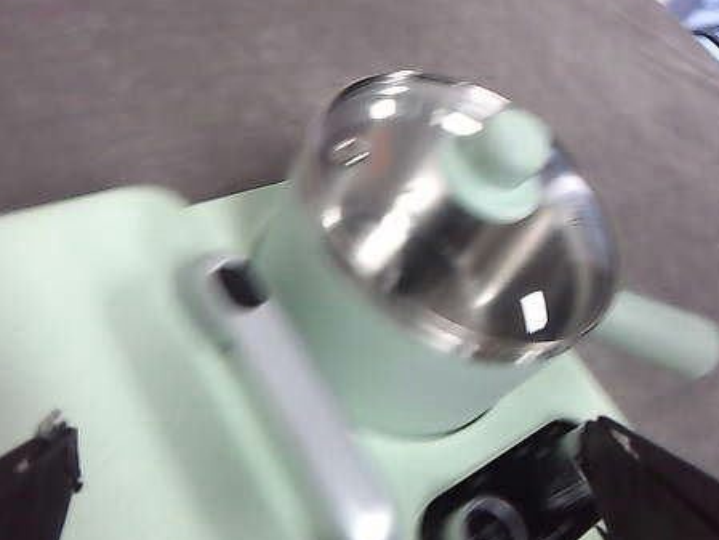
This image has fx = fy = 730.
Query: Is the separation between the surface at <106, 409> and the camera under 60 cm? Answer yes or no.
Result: yes
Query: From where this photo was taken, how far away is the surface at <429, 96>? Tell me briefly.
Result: Approximately 34.5 cm.
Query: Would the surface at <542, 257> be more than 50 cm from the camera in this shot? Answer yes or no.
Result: no
